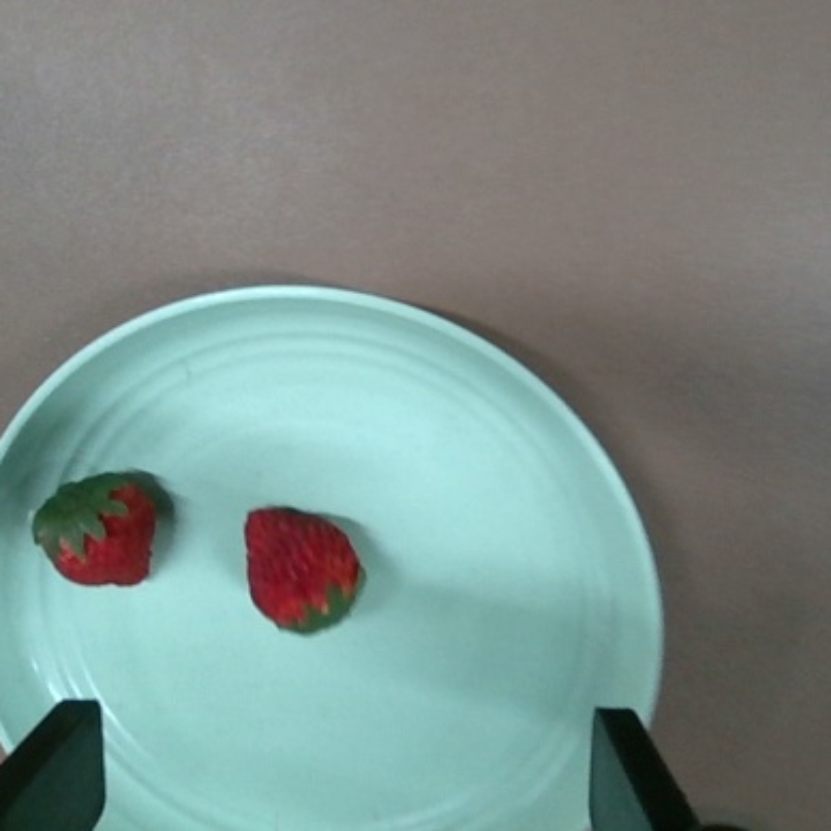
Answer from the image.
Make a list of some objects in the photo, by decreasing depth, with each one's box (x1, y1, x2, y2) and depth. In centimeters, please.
1. red strawberry: [32, 471, 169, 585], 22.5 cm
2. red strawberry: [244, 508, 364, 634], 22.4 cm

